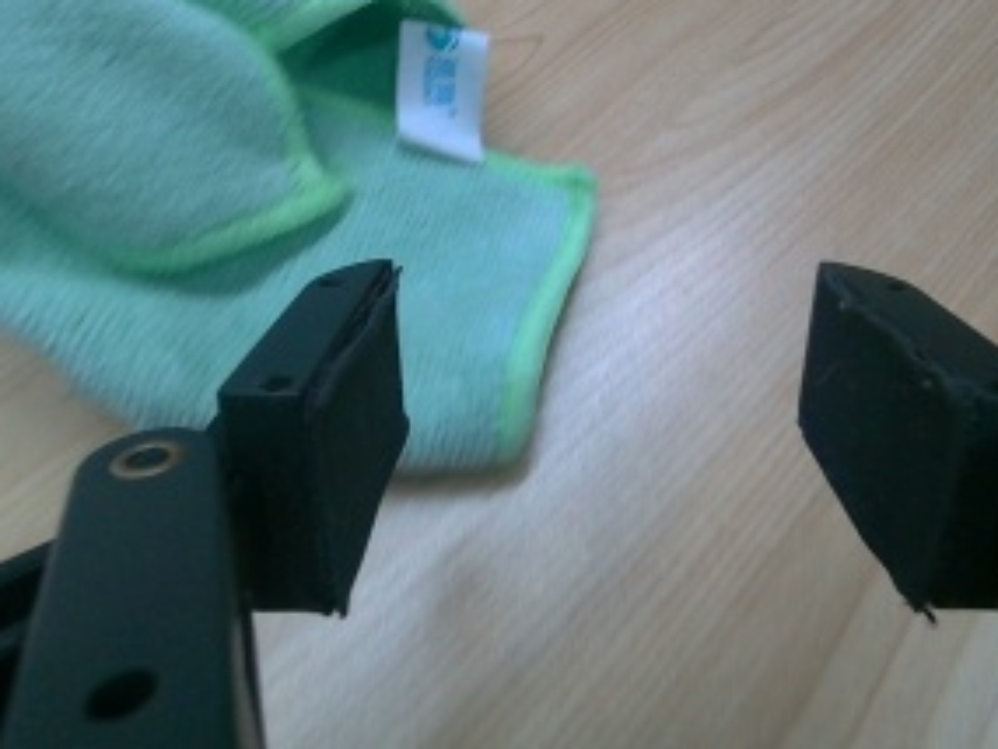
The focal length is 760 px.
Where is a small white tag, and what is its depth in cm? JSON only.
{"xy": [446, 54], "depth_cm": 19.1}
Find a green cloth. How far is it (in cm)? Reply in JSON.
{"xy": [106, 75], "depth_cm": 15.6}
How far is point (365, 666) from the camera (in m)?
0.14
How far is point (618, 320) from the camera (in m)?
0.18
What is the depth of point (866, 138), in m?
0.21
